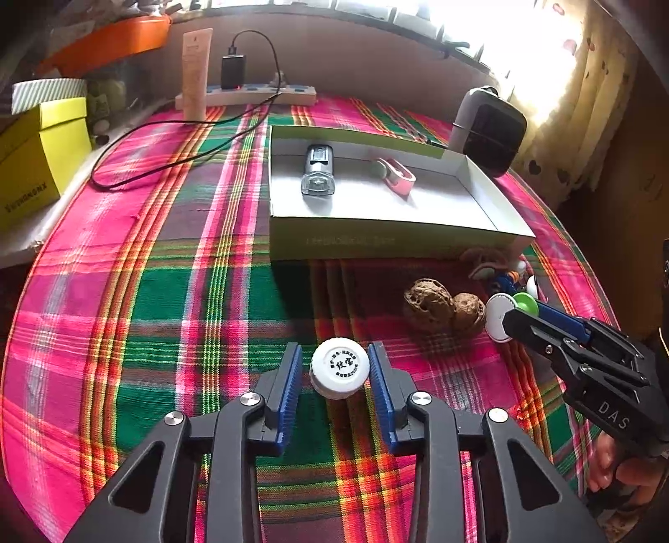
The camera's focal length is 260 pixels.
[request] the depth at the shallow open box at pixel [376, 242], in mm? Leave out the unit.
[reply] 160
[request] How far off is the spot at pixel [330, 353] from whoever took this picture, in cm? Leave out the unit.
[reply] 11.2
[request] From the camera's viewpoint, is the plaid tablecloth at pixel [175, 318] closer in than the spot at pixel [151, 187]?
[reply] yep
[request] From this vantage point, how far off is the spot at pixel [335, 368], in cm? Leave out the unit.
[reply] 10.8
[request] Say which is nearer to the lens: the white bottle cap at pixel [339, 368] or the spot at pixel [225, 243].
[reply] white bottle cap at pixel [339, 368]
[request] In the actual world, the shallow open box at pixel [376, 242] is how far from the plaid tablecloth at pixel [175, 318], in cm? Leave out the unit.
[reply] 12.9
